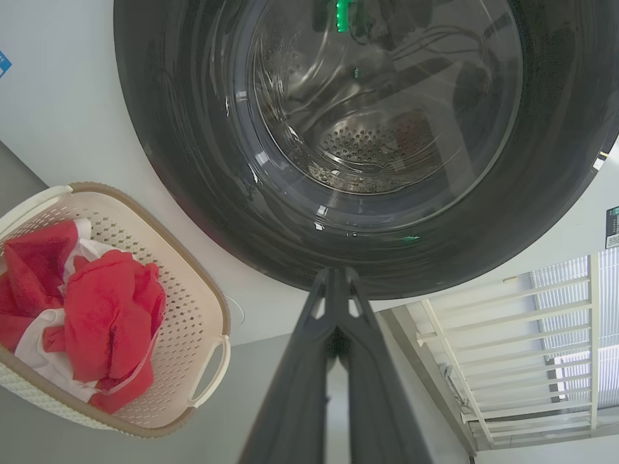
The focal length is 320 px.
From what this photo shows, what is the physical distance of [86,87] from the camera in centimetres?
37.9

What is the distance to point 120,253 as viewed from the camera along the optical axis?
41.5cm

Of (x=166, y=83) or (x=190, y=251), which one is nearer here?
(x=166, y=83)

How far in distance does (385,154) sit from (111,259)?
1.209 feet

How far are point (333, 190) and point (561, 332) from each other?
205.5 cm

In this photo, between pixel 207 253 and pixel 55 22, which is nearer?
pixel 55 22

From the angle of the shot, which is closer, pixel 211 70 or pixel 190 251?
pixel 211 70

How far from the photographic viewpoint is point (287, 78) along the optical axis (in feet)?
1.262

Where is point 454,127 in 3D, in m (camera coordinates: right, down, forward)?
(0.171, -0.123, 0.363)

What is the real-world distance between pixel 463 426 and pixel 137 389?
286.5 cm

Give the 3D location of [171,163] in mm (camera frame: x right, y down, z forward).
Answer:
(-159, -79, 384)

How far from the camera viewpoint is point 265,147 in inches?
16.48

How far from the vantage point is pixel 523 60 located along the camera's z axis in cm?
28.9

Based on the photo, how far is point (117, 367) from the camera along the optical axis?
374 mm

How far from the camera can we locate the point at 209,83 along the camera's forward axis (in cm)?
34.5

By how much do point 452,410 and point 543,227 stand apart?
250.1cm

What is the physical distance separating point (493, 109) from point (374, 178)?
0.159 metres

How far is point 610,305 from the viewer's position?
158.2cm

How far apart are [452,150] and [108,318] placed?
0.441 metres

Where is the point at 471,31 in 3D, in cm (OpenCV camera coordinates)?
(16.3, -20.3, 30.8)

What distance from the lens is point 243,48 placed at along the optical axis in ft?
1.151
